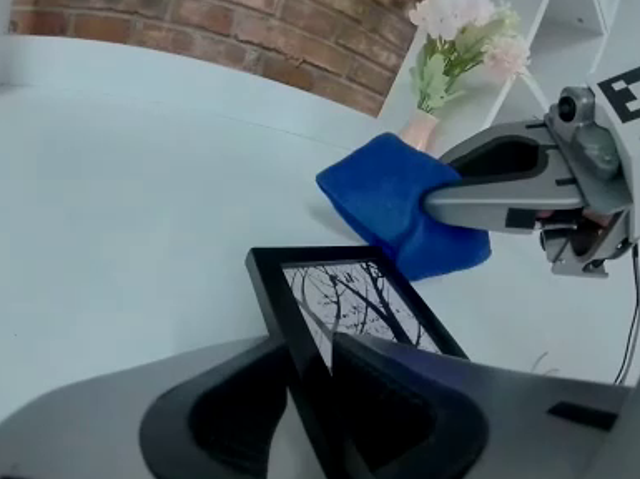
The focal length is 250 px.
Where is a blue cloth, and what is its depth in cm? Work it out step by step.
Pixel: (378, 187)
Endpoints: (375, 243), (450, 168)
Span in the image = √((450 − 375)² + (243 − 168)²) = 106 px
Physical span ≈ 7.9 cm
Distance = focal length × physical span / span in the image = 250 × 7.9 / 106 = 18.6 cm
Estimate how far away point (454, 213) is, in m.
0.156
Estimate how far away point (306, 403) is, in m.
0.101
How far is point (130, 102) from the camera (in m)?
0.315
